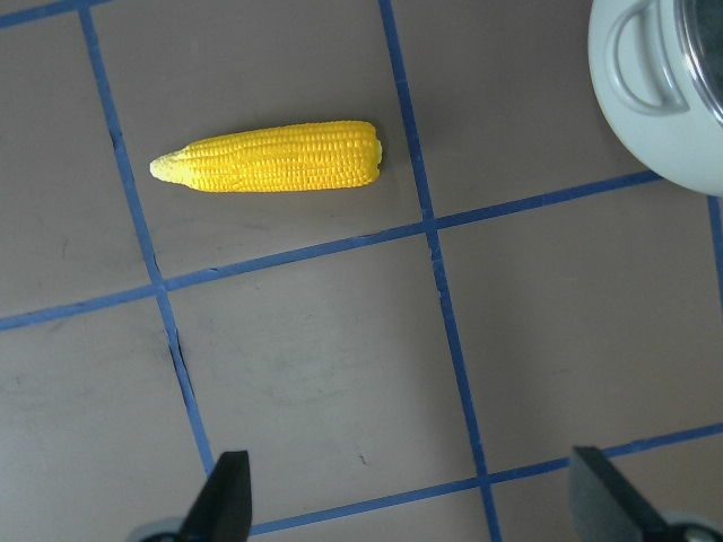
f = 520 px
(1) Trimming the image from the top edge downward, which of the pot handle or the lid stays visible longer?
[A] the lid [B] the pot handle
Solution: B
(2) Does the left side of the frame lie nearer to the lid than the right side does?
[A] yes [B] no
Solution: B
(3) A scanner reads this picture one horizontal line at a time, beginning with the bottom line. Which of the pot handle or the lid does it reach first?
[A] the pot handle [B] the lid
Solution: A
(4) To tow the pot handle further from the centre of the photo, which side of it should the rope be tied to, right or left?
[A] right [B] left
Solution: A
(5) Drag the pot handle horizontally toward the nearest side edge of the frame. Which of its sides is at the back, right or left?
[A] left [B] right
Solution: A
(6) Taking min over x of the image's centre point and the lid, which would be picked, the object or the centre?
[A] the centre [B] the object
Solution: A
